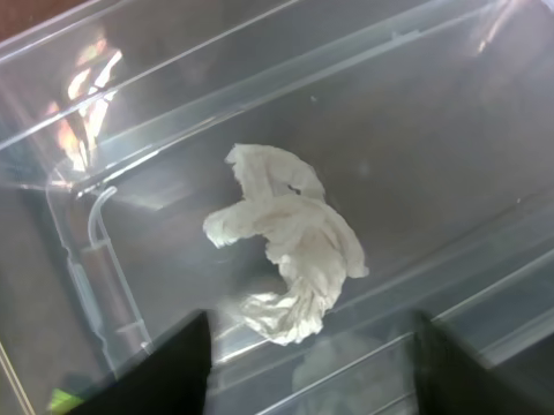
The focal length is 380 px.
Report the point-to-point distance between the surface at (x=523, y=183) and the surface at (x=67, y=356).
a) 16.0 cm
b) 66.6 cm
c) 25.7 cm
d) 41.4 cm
c
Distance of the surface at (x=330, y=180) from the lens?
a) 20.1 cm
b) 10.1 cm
a
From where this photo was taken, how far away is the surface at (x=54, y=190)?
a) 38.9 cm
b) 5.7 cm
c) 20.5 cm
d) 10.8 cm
c
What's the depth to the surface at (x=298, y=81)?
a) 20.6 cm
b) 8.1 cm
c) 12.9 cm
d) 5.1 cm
a
